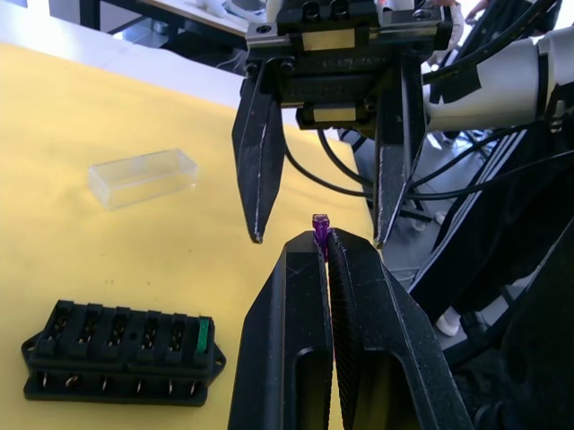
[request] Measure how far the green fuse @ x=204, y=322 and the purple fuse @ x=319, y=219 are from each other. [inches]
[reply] 5.5 inches
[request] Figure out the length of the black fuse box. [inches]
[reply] 4.4 inches
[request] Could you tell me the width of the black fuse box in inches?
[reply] 2.0 inches
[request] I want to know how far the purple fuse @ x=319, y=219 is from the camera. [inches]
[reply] 3.9 inches
